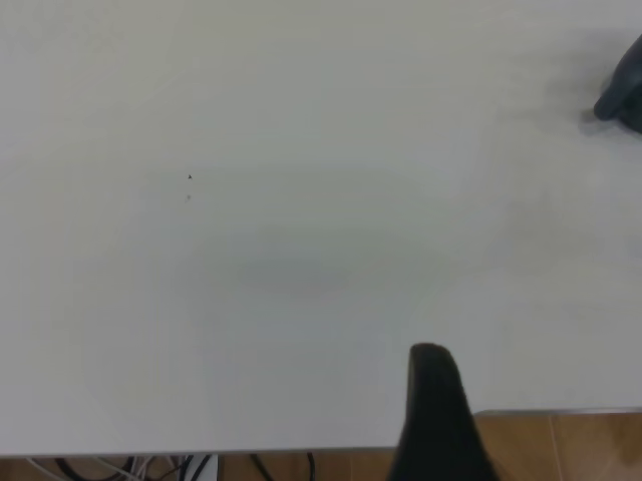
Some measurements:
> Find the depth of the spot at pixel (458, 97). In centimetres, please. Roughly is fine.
around 60 centimetres
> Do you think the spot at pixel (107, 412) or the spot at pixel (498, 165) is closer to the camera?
the spot at pixel (107, 412)
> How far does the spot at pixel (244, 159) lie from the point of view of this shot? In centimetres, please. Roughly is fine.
around 57 centimetres
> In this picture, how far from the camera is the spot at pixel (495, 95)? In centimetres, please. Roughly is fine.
around 60 centimetres
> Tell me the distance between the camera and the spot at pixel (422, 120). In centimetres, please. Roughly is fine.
around 59 centimetres
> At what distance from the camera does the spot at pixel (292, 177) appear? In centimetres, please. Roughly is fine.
around 56 centimetres
